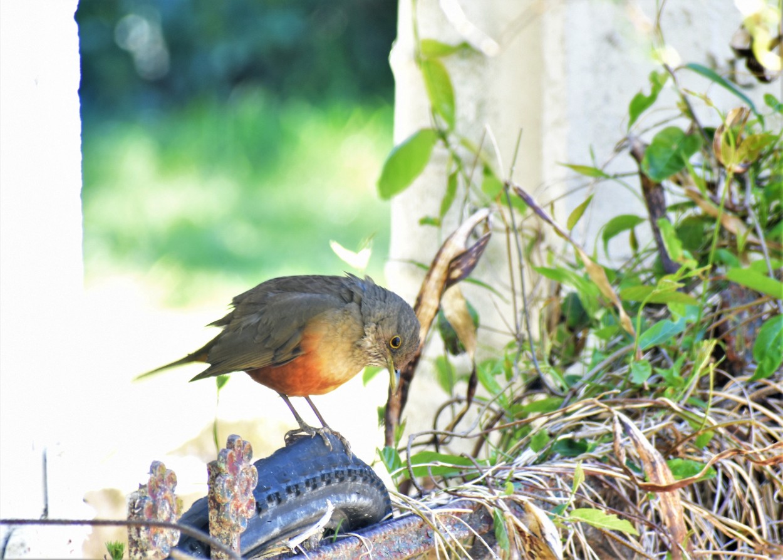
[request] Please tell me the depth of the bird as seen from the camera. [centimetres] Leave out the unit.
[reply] 94.4
